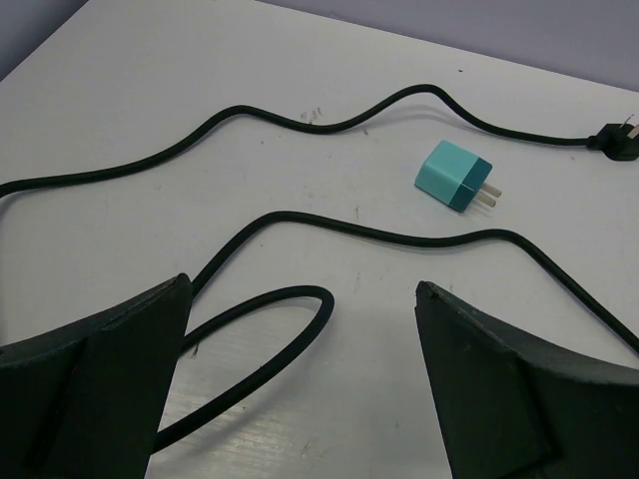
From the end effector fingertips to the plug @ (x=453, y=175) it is 18.4 centimeters.
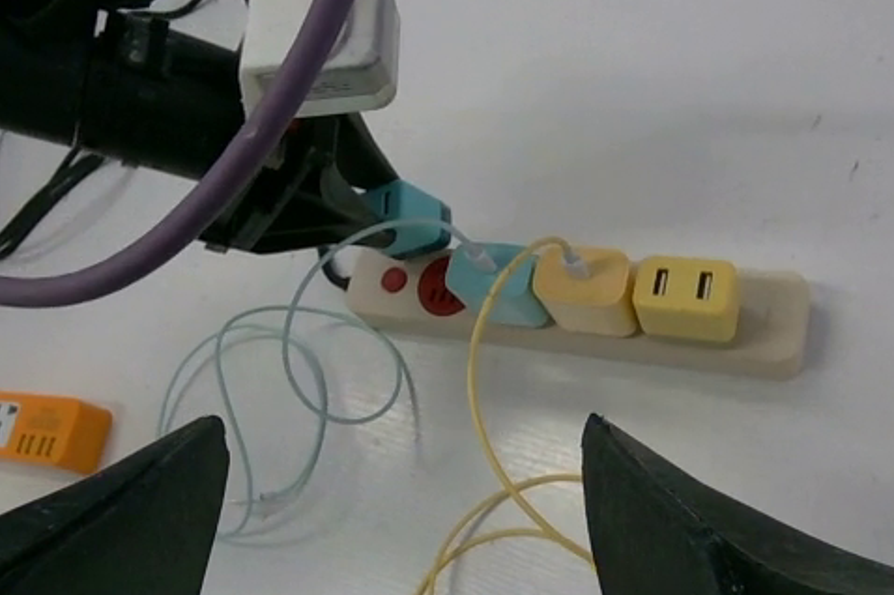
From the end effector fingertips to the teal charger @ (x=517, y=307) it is 22.5 centimeters.
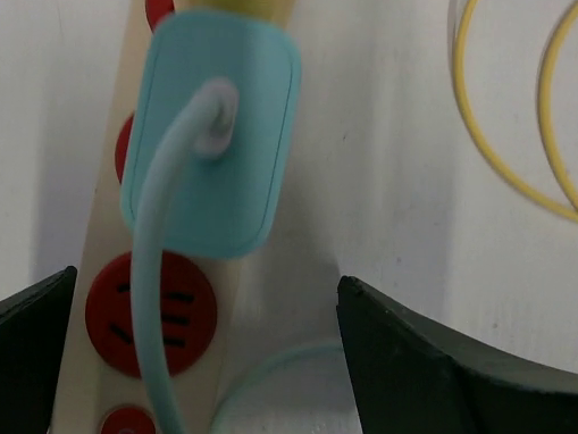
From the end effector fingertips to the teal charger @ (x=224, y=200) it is 7.6 centimeters.
